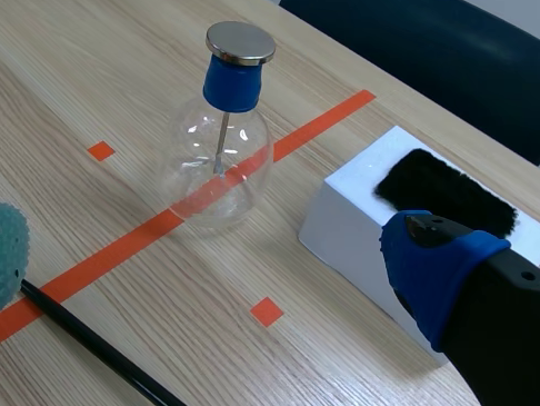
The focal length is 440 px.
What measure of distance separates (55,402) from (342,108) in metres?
0.423

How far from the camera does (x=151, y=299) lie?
32.2cm

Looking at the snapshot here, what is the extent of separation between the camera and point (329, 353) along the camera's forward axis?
1.074 feet

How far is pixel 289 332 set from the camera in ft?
1.085

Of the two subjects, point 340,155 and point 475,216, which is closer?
point 475,216

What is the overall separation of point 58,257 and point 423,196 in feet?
0.933

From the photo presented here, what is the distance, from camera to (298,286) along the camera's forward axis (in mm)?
358

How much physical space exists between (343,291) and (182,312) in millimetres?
134

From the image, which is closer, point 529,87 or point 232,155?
point 232,155

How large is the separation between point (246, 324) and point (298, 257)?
7.9cm

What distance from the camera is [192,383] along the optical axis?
291 mm

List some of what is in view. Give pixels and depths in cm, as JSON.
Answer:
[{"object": "electroscope", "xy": [216, 159], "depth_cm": 32.2}]

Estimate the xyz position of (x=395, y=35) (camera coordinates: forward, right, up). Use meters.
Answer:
(0.637, 0.179, 0.241)

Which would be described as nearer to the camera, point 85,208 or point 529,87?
point 85,208

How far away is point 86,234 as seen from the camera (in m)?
0.345

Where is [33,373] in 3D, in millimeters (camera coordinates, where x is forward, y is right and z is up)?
(271, -154, -111)

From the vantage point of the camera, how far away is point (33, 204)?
351 mm

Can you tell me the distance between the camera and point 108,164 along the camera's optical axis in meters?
0.396
